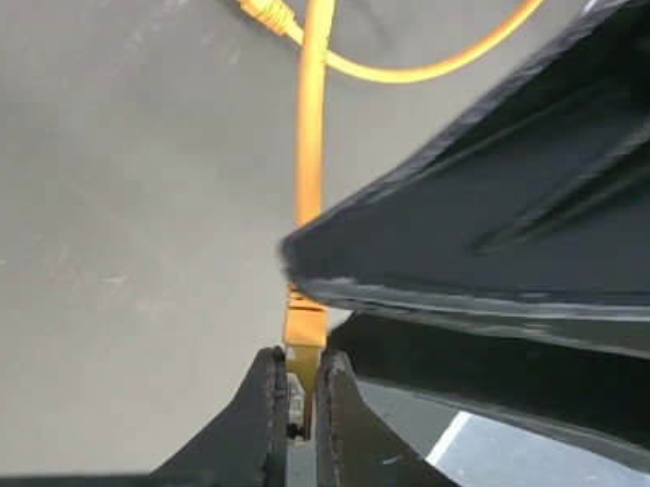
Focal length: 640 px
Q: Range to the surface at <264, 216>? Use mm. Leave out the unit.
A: 327
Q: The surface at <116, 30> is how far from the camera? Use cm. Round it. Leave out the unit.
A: 27
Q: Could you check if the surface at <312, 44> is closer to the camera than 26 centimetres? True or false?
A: True.
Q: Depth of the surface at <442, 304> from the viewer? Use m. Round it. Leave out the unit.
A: 0.11
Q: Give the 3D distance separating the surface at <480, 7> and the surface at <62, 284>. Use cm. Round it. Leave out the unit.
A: 27
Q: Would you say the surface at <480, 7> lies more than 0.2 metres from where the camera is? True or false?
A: True.
